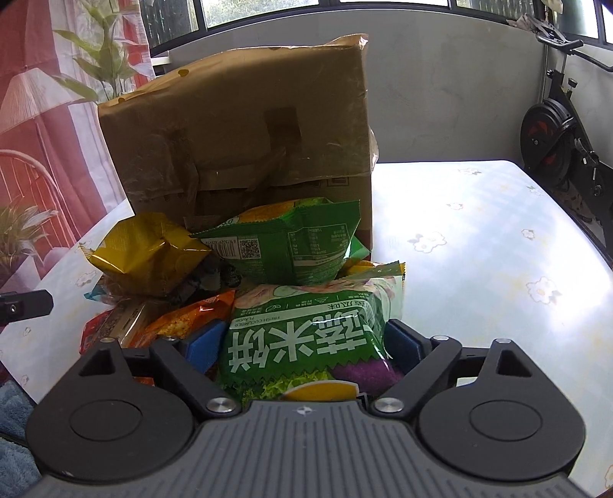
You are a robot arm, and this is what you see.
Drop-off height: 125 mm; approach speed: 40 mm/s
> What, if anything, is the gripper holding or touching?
A green snack packet
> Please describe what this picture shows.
A black gripper is positioned at a green packet with white lettering, among other colourful packets in front of a cardboard box on a white table, with an exercise bike in the background.
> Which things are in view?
A cardboard box, several colourful packets, a white table, a black gripper, an exercise bike and a pink patterned curtain are in view.
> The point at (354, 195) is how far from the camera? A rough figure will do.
27 centimeters
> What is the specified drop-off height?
125 mm
